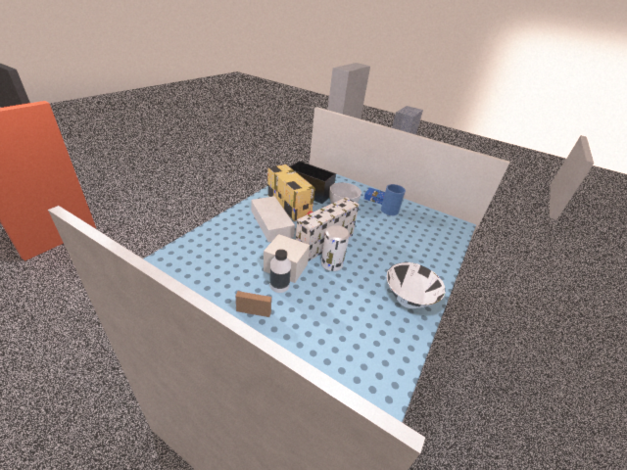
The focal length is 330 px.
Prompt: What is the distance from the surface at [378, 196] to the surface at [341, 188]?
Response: 14.8 cm.

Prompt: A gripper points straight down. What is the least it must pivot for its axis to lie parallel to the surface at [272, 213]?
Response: 90 degrees.

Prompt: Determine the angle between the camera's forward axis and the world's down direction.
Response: 53 degrees.

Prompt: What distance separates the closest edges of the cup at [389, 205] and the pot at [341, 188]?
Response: 8.5 cm.

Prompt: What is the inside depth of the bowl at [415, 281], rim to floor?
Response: 6.6 cm.

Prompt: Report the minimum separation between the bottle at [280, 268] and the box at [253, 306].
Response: 6.6 cm.

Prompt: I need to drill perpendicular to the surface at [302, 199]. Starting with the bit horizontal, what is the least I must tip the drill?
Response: 0 degrees.

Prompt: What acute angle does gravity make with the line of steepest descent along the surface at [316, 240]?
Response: 0 degrees.

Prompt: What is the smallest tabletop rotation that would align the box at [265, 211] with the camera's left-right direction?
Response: 65 degrees.

